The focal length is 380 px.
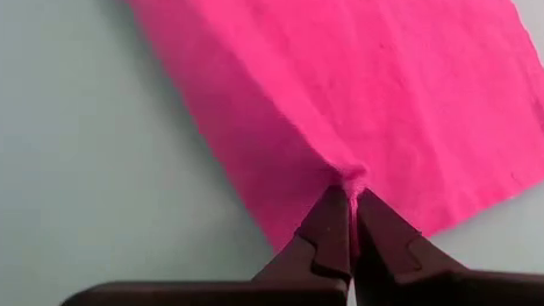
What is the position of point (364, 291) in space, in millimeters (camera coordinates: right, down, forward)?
(20, 29, 78)

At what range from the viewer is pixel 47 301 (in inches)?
5.13

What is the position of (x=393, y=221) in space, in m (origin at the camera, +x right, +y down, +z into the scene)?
(0.026, 0.015, 0.079)

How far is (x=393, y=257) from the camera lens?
2.54 inches

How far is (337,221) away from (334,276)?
0.070 ft

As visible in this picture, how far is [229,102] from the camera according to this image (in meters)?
0.155

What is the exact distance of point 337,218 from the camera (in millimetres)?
81

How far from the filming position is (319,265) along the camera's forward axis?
0.063 metres

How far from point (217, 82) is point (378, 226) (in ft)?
0.328

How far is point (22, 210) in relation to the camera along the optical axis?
13.1cm

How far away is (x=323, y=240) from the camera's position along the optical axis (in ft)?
0.235

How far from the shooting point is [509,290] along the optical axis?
0.111 ft

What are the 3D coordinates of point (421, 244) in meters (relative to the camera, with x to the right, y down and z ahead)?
(0.028, 0.017, 0.068)

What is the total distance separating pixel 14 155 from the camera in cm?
13.2
